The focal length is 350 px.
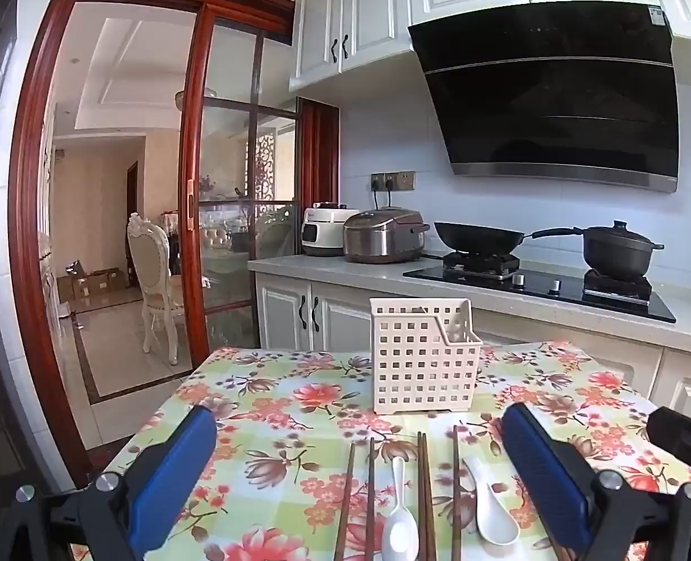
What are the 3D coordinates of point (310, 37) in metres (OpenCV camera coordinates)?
(-0.183, -1.204, 1.393)

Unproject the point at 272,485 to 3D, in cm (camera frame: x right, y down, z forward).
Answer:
(-7.9, 21.2, 31.2)

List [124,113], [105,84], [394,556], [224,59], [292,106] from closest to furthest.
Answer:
1. [394,556]
2. [224,59]
3. [292,106]
4. [105,84]
5. [124,113]

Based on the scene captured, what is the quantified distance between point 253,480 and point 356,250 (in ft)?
3.561

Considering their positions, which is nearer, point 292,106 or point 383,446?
point 383,446

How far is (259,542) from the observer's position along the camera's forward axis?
0.769 ft

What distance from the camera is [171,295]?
2.260 m

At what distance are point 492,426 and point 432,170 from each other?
1306mm

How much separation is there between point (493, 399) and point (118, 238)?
6.173m

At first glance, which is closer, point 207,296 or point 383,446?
point 383,446

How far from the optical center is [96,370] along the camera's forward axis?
6.835ft

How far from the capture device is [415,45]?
3.409 feet

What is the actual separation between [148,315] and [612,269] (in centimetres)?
291.0

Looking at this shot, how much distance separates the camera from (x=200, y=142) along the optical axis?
4.459ft

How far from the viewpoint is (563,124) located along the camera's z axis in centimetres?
90.8

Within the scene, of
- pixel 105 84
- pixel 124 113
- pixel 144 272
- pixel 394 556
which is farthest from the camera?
pixel 124 113

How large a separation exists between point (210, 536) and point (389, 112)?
1777 mm

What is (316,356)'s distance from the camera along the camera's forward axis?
2.179 feet

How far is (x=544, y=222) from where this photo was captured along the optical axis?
117.8 cm

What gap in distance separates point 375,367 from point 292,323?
97.3cm

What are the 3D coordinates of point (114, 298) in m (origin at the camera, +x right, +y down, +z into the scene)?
(-3.392, 0.195, 4.268)

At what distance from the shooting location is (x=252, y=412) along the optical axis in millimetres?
459

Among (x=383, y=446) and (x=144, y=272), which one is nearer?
(x=383, y=446)
